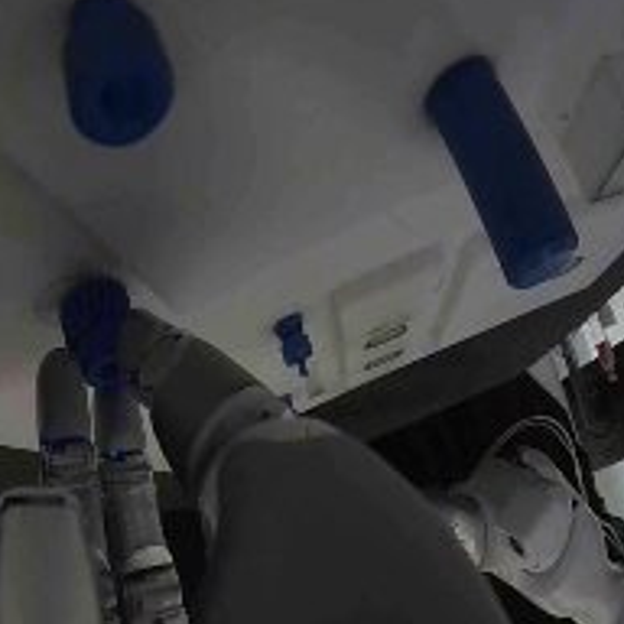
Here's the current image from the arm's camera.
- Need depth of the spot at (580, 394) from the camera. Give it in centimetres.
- The spot at (580, 394) sits about 166.9 centimetres away.
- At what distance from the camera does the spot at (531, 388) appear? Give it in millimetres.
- Maybe 1532 millimetres.
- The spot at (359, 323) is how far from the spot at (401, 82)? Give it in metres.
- Roughly 0.130 metres in a straight line.
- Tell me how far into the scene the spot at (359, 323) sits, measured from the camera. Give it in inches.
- About 8.4 inches from the camera.
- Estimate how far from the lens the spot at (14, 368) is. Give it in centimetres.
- That's 12.8 centimetres.
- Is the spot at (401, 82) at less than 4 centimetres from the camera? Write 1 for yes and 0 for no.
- 0
